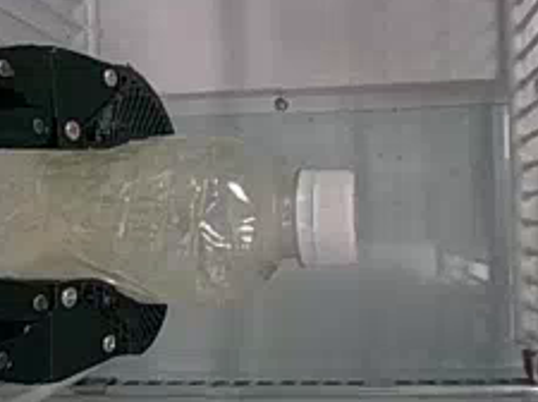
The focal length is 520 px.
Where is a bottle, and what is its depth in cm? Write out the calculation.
Position in the image: (170, 216)
Endpoints: (127, 293), (135, 145)
Size in pixels = √((135 - 127)² + (293 - 145)²) = 148 px
Physical size ≈ 4.3 cm
Distance from the camera = focal length · physical size / size in pixels = 520 · 4.3 / 148 = 15.1 cm
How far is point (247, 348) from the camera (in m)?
0.361
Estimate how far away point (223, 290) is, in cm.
15.3
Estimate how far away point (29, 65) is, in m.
0.125
